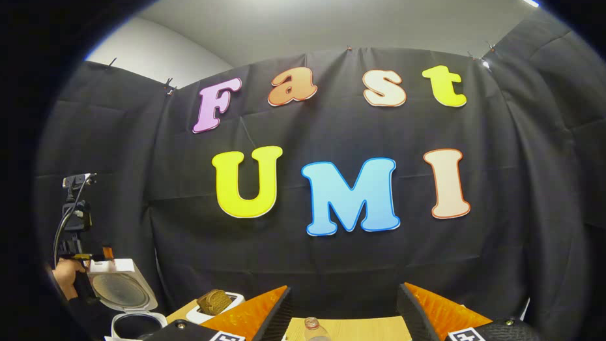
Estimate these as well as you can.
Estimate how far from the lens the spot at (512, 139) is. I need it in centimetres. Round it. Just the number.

52

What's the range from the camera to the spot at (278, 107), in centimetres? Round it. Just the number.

92

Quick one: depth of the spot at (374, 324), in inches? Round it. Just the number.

18

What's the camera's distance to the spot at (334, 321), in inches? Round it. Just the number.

21

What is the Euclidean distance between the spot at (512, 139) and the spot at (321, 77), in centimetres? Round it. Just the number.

90

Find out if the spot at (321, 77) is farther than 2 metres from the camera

nope

